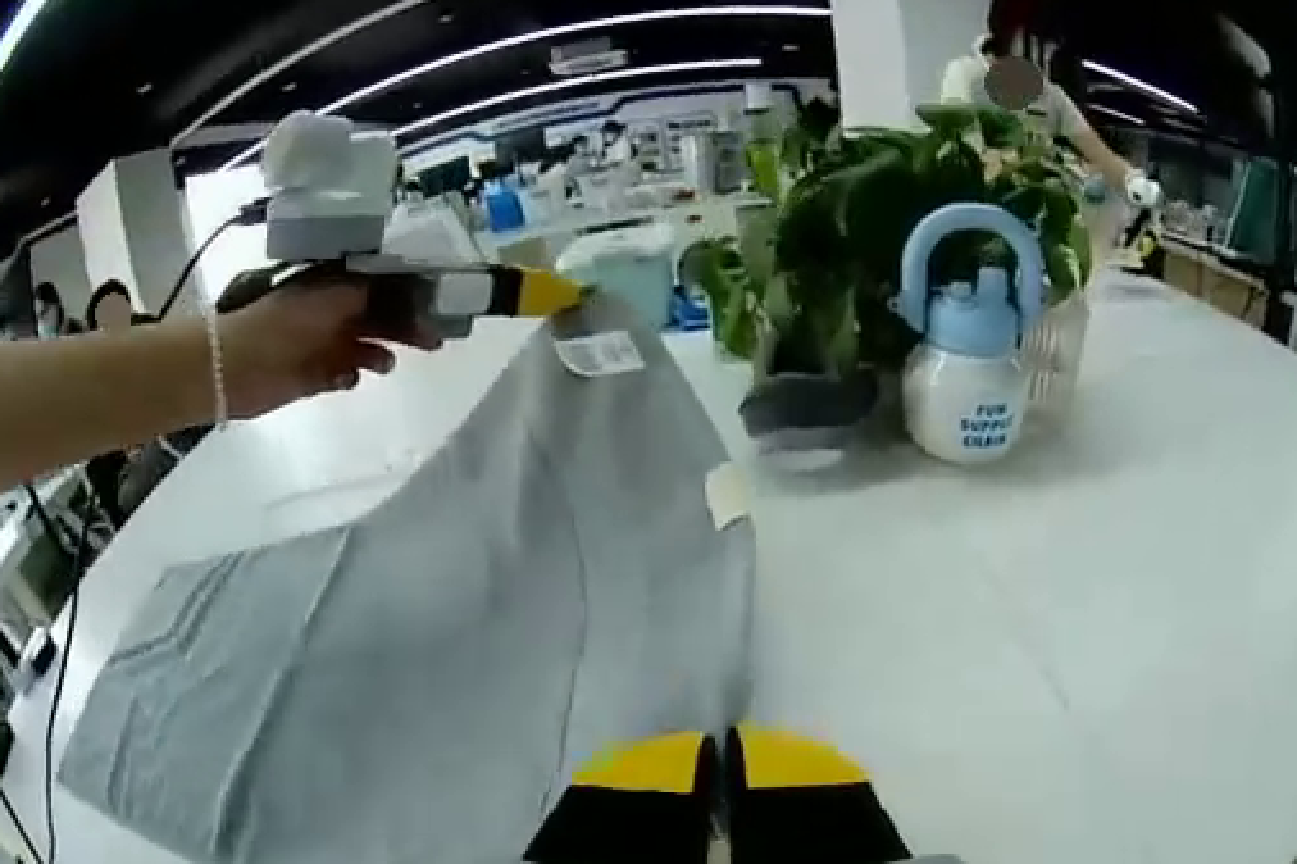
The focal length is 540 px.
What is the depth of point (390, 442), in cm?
58.7
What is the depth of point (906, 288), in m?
0.375
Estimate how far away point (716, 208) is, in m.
2.472
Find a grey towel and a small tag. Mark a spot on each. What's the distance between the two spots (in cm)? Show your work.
Grey towel: at (347, 711), depth ≈ 26.8 cm
Small tag: at (608, 352), depth ≈ 29.0 cm
Gap in the image plane ≈ 27.8 cm
Depth gap = 29.0 - 26.8 = 2.2 cm
Straight-line distance = sqrt(gap in the image plane^2 + depth gap^2) = sqrt(27.8^2 + 2.2^2) = 27.9 cm
